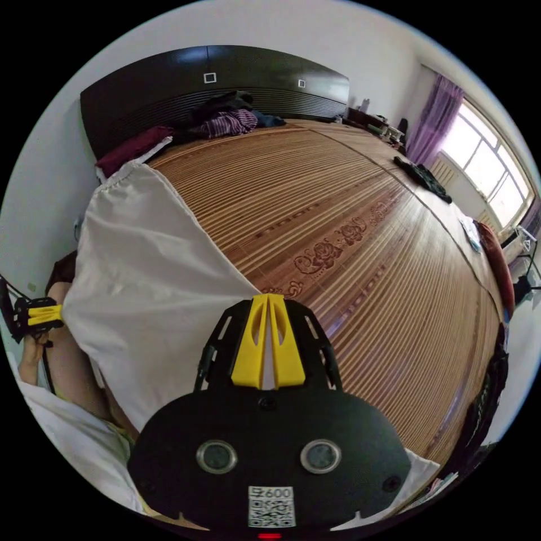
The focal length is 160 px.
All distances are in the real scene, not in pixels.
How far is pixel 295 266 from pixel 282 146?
0.61 meters

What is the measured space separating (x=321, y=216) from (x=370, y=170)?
51.2 cm

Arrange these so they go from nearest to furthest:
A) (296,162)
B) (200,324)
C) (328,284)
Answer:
(200,324) → (328,284) → (296,162)

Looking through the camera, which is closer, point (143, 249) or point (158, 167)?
point (143, 249)

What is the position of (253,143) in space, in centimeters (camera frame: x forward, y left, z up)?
(56.1, 6.2, 58.9)

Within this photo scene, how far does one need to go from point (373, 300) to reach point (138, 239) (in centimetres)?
52.7

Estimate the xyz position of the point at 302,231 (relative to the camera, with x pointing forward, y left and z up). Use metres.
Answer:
(0.350, -0.081, 0.106)

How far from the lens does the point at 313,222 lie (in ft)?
1.20

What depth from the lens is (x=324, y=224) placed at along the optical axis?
0.37 m

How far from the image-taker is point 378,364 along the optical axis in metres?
0.23

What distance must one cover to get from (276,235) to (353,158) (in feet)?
2.24

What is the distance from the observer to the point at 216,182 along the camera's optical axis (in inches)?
16.54

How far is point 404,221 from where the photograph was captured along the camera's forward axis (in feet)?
1.37

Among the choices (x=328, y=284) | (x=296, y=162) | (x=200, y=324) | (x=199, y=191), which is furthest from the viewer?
(x=296, y=162)

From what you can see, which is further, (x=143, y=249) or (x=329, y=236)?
(x=329, y=236)

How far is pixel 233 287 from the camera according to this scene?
25.0 cm

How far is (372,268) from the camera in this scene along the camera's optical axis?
0.32 m

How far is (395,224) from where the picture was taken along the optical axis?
0.40 meters

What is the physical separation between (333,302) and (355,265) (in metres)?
0.11

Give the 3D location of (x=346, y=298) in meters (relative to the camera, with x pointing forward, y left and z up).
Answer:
(0.288, -0.152, -0.039)

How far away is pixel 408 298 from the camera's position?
296 millimetres

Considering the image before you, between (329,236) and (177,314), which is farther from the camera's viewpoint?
(329,236)

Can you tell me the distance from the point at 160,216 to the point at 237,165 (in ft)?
1.06
